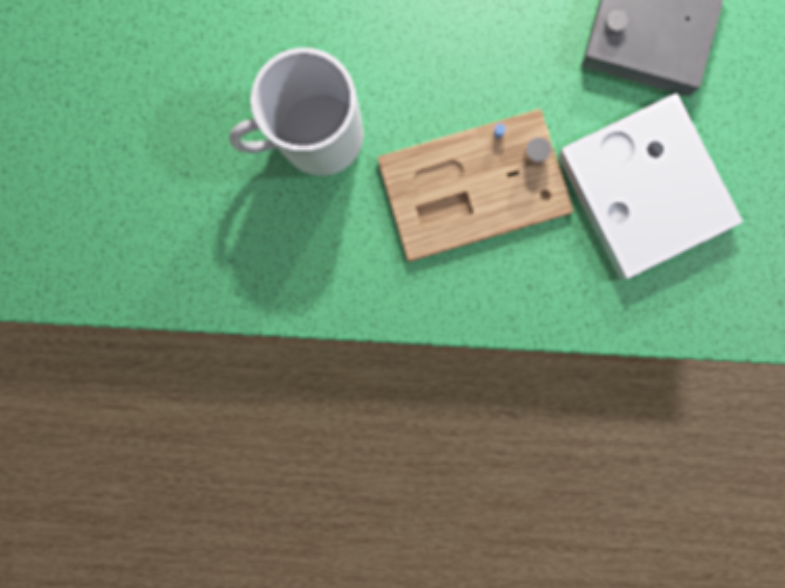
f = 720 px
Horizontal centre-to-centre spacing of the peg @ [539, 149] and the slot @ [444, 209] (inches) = 4.0
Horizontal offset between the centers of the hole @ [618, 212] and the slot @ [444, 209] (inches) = 6.4
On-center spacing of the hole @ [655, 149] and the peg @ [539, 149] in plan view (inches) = 4.4
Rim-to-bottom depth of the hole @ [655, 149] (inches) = 0.8
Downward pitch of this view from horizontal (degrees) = 86
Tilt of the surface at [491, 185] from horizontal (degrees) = 0
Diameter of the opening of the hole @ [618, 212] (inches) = 0.9
